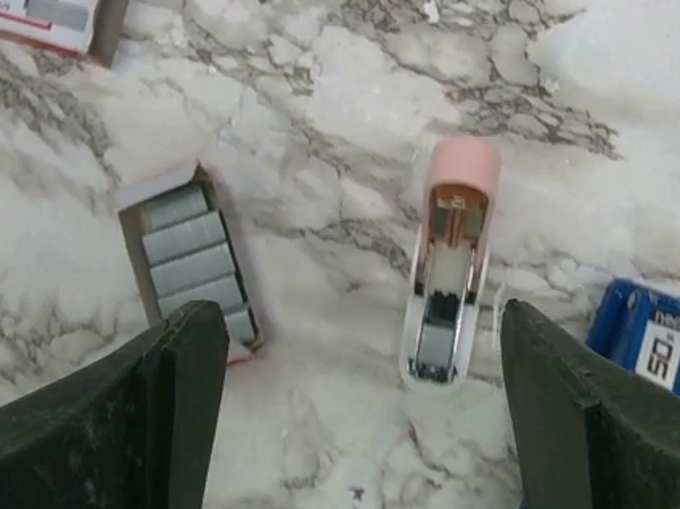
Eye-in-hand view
Camera-to-spot at pixel (x=621, y=201) range in m? No need to be exact.
0.26 m

What's the depth to the spot at pixel (x=671, y=18) in m? No need to be exact.
0.25 m

In this picture, how far from the camera is the spot at pixel (x=503, y=18) in m? No need to be exact.
0.26 m

What's the depth to the spot at pixel (x=602, y=29) in m? No need to be exact.
0.26 m

the depth at the spot at pixel (x=258, y=52) in m? No need to be exact.
0.28 m

The spot at pixel (x=153, y=55) is how far from the camera in m? No need to be exact.
0.29 m

